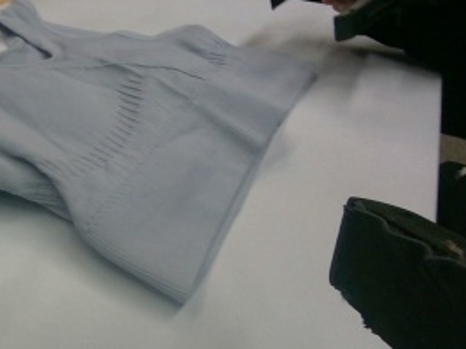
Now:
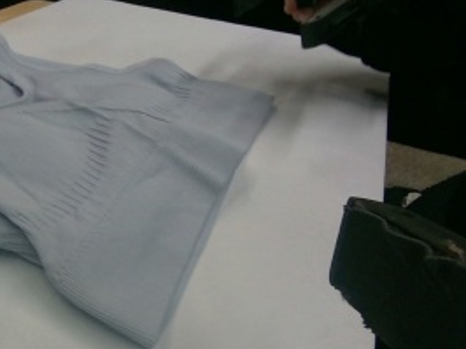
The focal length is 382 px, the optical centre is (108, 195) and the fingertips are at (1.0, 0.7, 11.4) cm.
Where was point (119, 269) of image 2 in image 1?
[151, 223]
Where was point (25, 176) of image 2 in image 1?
[53, 129]
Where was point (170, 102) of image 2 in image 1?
[204, 67]
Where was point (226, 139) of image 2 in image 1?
[266, 100]
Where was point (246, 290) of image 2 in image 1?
[286, 252]
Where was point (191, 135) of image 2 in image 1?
[229, 94]
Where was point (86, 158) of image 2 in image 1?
[117, 114]
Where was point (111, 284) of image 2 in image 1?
[142, 237]
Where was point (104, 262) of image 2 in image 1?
[135, 214]
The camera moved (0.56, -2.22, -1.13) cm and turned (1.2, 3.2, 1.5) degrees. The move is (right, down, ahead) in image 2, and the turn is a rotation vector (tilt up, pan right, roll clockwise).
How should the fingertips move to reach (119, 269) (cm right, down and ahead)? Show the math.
In image 1: (151, 223)
Lens distortion: small
Without the rotation = (151, 223) rotated by (-1.2, -3.2, -1.5) degrees = (130, 230)
Shift in y = 230 - 269 = -39 px
Pixels from centre = 230 - 195 = 35 px
Depth = (focal length · move down - pixels from centre · move ahead) / shift = (382 · (-2.22) - 35 · (-1.13)) / (-39) = (-848.04 - (-39.55)) / (-39) = -808.49 / (-39) = 20.7 cm
Right of the camera = (x - centre x) · depth / focal length = (119 - 108) · 20.7 / 382 = 0.6 cm
Down from the camera = (y - centre y) · depth / focal length = (269 - 195) · 20.7 / 382 = 4.0 cm
From the fingertips = (right, down, depth) - fingertips = (0.6, 4.0, 20.7) - (1.0, 0.7, 11.4) = (-0.4, 3.3, 9.3) cm
Between the fingers? no
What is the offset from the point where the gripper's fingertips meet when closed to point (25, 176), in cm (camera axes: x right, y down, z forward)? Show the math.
In image 1: (53, 129)
Lens distortion: small
Without the rotation = (53, 129) rotated by (-1.2, -3.2, -1.5) degrees = (30, 138)
Shift in y = 138 - 176 = -38 px
Pixels from centre = 138 - 195 = -57 px
Depth = (focal length · move down - pixels from centre · move ahead) / shift = (382 · (-2.22) - (-57) · (-1.13)) / (-38) = (-848.04 - 64.41) / (-38) = -912.45 / (-38) = 24.0 cm
Right of the camera = (x - centre x) · depth / focal length = (25 - 108) · 24.0 / 382 = -5.2 cm
Down from the camera = (y - centre y) · depth / focal length = (176 - 195) · 24.0 / 382 = -1.2 cm
From the fingertips = (right, down, depth) - fingertips = (-5.2, -1.2, 24.0) - (1.0, 0.7, 11.4) = (-6.2, -1.9, 12.6) cm
Between the fingers? no
